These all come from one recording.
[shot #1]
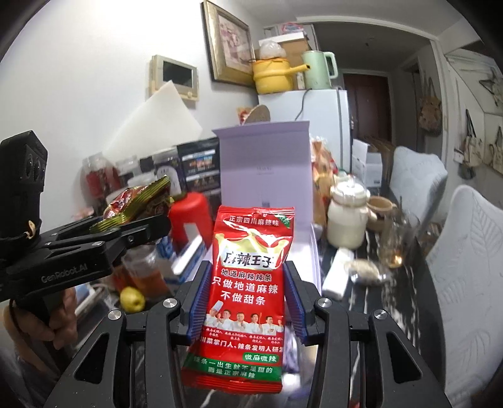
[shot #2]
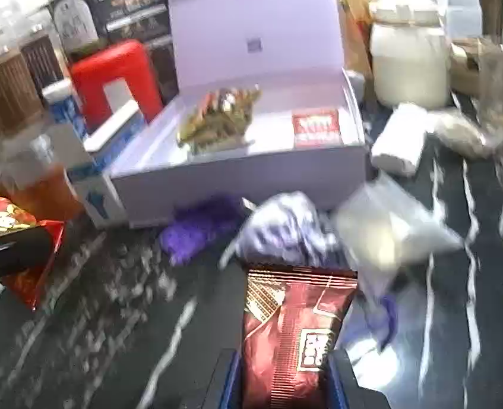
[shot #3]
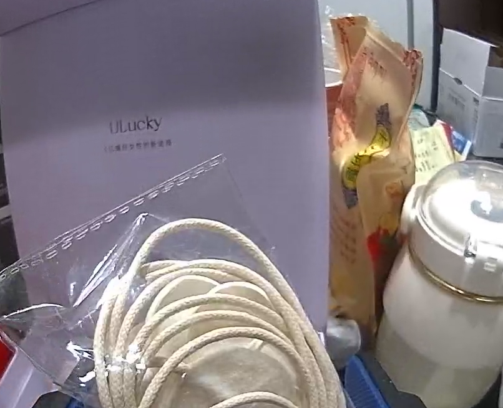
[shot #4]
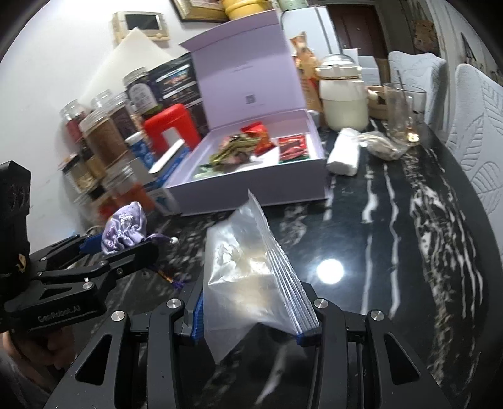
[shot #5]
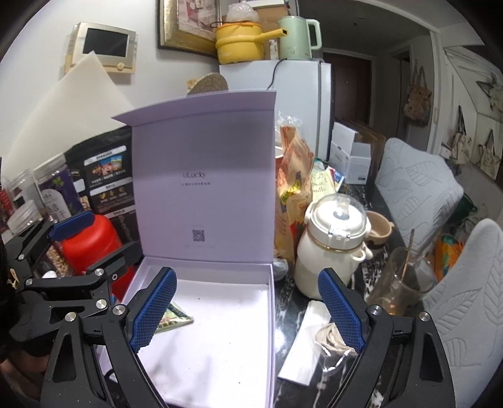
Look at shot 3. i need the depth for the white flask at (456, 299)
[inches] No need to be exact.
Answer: About 7 inches from the camera.
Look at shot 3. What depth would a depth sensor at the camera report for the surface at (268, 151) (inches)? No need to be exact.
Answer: Close to 8 inches.
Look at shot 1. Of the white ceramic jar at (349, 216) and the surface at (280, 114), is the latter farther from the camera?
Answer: yes
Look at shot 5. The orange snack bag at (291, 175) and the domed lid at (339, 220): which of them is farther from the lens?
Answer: Farther: the orange snack bag
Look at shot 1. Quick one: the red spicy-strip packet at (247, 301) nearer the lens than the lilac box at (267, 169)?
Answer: yes
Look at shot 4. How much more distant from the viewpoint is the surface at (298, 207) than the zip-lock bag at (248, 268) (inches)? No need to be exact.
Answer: 6 inches.
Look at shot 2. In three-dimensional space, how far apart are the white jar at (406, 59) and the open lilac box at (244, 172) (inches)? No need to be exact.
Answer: Around 10 inches, point to point.
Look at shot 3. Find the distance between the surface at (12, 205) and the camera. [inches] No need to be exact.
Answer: That's 10 inches.
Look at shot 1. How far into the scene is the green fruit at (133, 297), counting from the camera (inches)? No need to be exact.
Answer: About 12 inches from the camera.
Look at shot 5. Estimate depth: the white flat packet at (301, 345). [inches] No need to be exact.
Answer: 8 inches or so.
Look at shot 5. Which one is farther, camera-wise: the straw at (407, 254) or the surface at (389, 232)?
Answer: The surface at (389, 232) is more distant.
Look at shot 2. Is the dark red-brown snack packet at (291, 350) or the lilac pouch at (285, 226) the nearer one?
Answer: The dark red-brown snack packet is closer.
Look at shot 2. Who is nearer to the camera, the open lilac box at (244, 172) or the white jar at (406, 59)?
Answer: The open lilac box is nearer the lens.
